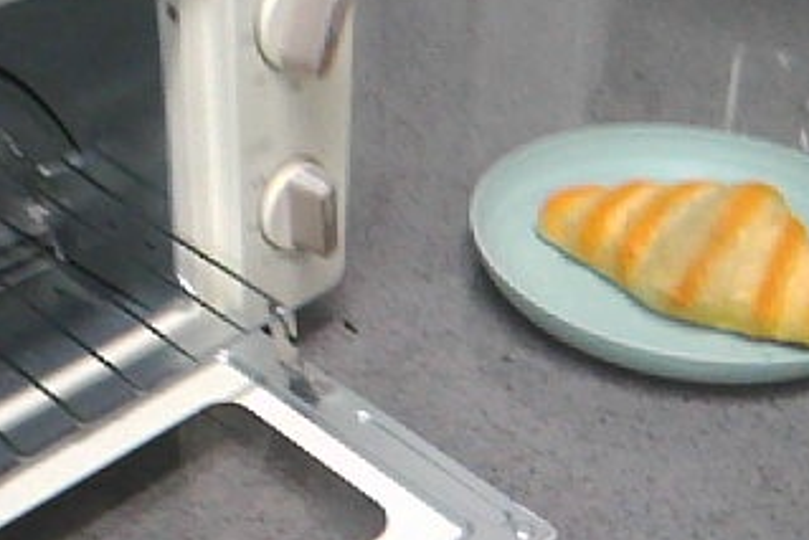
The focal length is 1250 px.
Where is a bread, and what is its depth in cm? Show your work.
Location: (706, 252)
Opposite edges: (696, 323), (729, 182)
Apparent span = √((729 − 696)² + (323 − 182)²) = 145 px
True span ≈ 6.6 cm
Depth = focal length × true span ÷ apparent span = 1250 × 6.6 ÷ 145 = 56.9 cm
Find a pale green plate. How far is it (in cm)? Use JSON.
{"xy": [561, 295], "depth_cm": 56.8}
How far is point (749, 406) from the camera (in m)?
0.51
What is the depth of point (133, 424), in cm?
44.3
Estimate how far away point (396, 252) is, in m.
0.60
